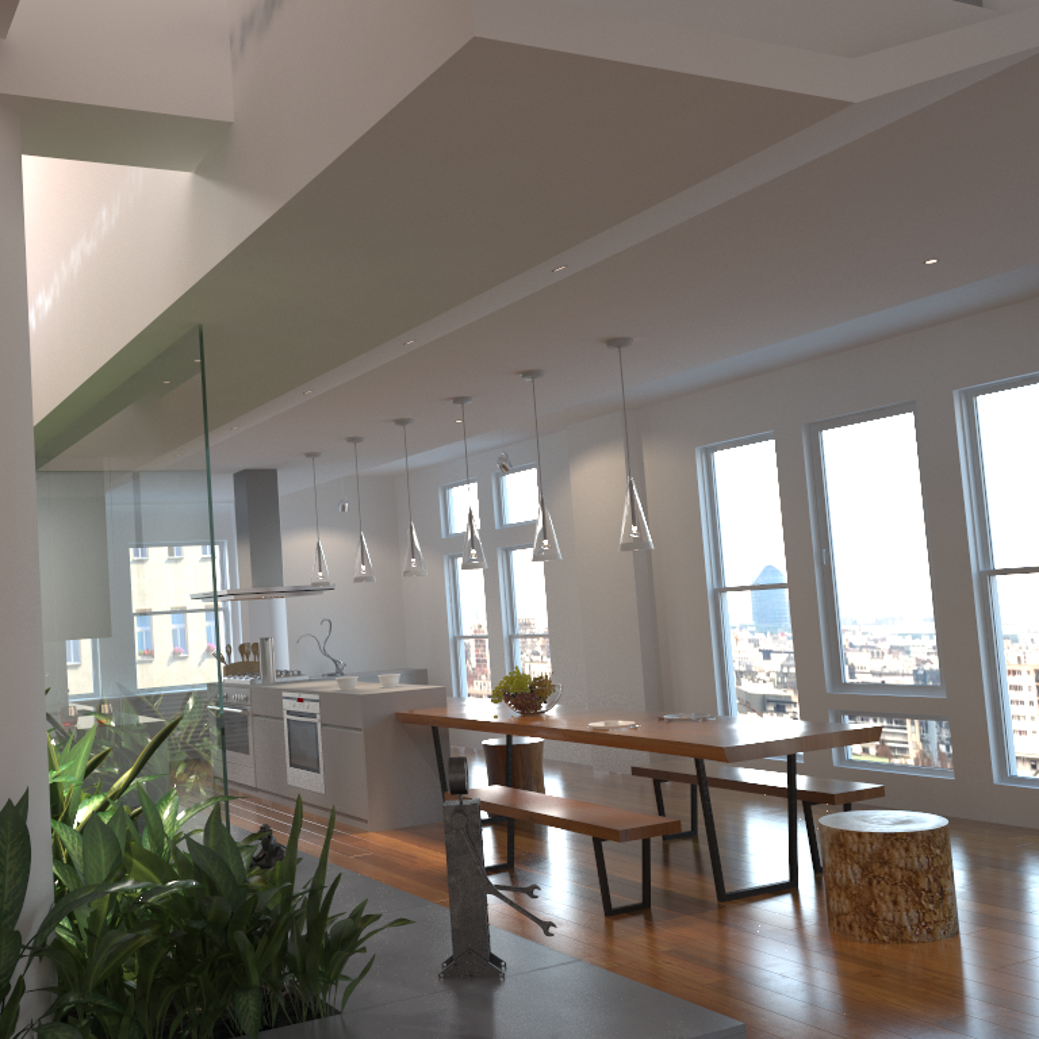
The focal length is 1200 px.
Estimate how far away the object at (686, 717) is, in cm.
592.1
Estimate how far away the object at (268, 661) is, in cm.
915.4
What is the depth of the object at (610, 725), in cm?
578.1
